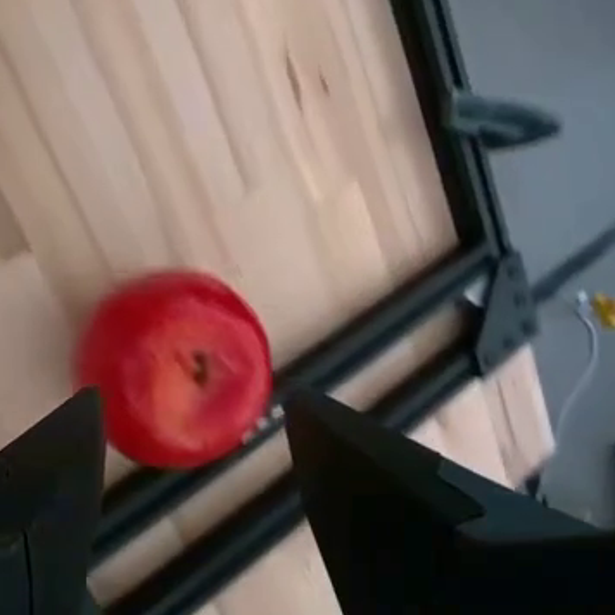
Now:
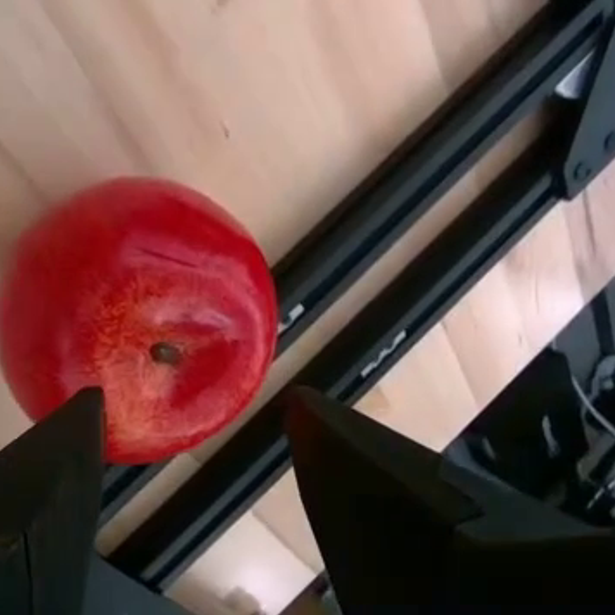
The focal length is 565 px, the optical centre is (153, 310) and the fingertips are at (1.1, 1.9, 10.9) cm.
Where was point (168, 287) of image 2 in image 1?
[202, 326]
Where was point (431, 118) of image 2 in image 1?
[380, 300]
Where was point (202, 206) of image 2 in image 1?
[227, 289]
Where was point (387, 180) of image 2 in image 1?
[349, 333]
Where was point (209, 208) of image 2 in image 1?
[232, 291]
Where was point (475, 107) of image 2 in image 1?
[409, 295]
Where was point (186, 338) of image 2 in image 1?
[211, 364]
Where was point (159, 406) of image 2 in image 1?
[188, 407]
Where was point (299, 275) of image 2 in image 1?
[283, 383]
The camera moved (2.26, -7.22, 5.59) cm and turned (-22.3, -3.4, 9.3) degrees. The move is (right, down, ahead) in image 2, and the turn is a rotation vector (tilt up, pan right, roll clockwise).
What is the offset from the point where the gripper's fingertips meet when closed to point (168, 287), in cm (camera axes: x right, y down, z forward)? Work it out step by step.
Match in image 1: (202, 326)
Lens distortion: small
Without the rotation = (202, 326) rotated by (22.3, 3.4, -9.3) degrees = (224, 85)
Disparity in y = 85 - 287 = -202 px
Pixels from centre = 85 - 310 = -225 px
Depth = (focal length × move down - pixels from centre × move ahead) / disparity = (565 × (-7.22) - (-225) × 5.59) / (-202) = (-4079.3 - (-1257.75)) / (-202) = -2821.55 / (-202) = 14.0 cm
Right of the camera = (x - centre x) × depth / focal length = (168 - 153) × 14.0 / 565 = 0.4 cm
Down from the camera = (y - centre y) × depth / focal length = (287 - 310) × 14.0 / 565 = -0.6 cm
From the fingertips = (right, down, depth) - fingertips = (0.4, -0.6, 14.0) - (1.1, 1.9, 10.9) = (-0.7, -2.5, 3.1) cm
If I closed now, would that point be between the fingertips? no
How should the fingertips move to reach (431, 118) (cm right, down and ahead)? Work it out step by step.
Match in image 1: (380, 300)
Lens distortion: small
Without the rotation = (380, 300) rotated by (22.3, 3.4, -9.3) degrees = (422, 17)
Disparity in y = 17 - 118 = -101 px
Pixels from centre = 17 - 310 = -293 px
Depth = (focal length × move down - pixels from centre × move ahead) / disparity = (565 × (-7.22) - (-293) × 5.59) / (-101) = (-4079.3 - (-1637.87)) / (-101) = -2441.43 / (-101) = 24.2 cm
Right of the camera = (x - centre x) × depth / focal length = (431 - 153) × 24.2 / 565 = 11.9 cm
Down from the camera = (y - centre y) × depth / focal length = (118 - 310) × 24.2 / 565 = -8.2 cm
From the fingertips = (right, down, depth) - fingertips = (11.9, -8.2, 24.2) - (1.1, 1.9, 10.9) = (10.8, -10.1, 13.3) cm
If I closed now, would that point be between the fingertips? no
